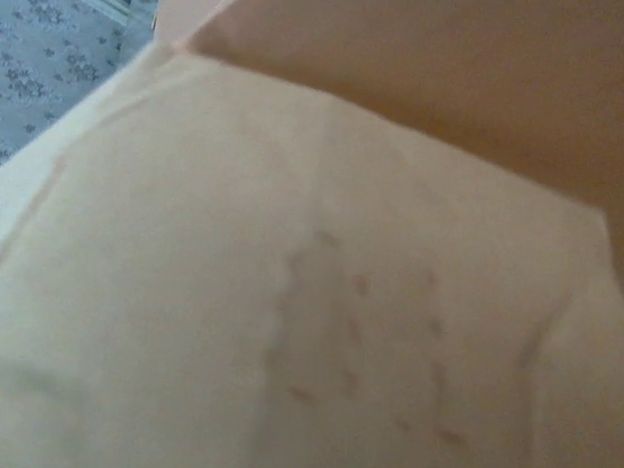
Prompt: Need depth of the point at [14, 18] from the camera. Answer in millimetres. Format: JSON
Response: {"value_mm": 570}

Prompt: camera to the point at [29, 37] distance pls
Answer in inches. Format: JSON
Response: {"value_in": 23.0}

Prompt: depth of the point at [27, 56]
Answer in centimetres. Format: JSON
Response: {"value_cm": 58.1}

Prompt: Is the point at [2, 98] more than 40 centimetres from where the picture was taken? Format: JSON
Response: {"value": true}

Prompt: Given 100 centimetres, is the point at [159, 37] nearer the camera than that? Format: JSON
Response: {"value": true}

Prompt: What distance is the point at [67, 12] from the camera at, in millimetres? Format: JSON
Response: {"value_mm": 622}

